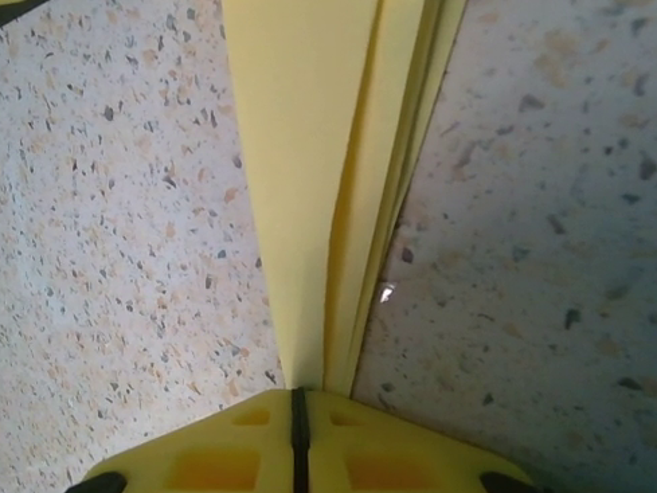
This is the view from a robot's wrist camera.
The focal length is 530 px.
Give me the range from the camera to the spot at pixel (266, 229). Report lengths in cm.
8.8cm.
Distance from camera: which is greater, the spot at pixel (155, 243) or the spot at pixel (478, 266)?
The spot at pixel (155, 243).
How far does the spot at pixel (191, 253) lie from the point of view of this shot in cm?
10.6cm.
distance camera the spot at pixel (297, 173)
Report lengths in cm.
8.1cm.
